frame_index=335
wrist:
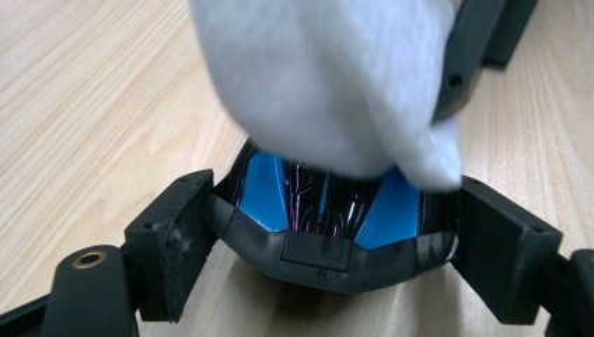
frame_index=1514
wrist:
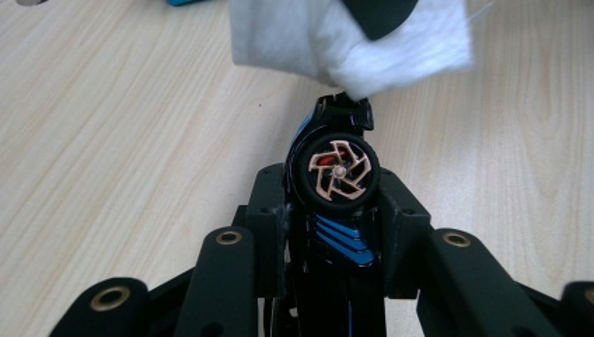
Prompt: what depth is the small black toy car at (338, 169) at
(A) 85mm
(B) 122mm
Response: (A)

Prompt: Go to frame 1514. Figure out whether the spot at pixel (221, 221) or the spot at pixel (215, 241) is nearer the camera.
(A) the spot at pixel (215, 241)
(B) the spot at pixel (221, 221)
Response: (A)

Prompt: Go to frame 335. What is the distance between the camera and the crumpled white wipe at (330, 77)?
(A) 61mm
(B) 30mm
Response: (A)

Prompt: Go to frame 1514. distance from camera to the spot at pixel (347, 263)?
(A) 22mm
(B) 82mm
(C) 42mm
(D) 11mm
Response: (B)

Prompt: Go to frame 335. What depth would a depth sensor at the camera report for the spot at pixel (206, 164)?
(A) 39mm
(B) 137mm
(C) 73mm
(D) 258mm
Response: (B)

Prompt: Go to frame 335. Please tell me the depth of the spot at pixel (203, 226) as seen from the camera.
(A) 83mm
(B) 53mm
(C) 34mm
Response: (A)

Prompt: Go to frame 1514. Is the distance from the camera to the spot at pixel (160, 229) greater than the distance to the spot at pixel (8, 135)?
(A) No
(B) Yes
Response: (A)

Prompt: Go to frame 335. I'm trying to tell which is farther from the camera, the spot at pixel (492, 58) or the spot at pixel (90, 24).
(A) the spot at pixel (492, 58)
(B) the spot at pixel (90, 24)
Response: (B)

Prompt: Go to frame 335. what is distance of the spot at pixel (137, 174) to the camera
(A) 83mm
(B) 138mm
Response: (B)

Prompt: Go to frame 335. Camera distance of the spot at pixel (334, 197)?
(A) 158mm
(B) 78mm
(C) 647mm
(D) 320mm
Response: (B)

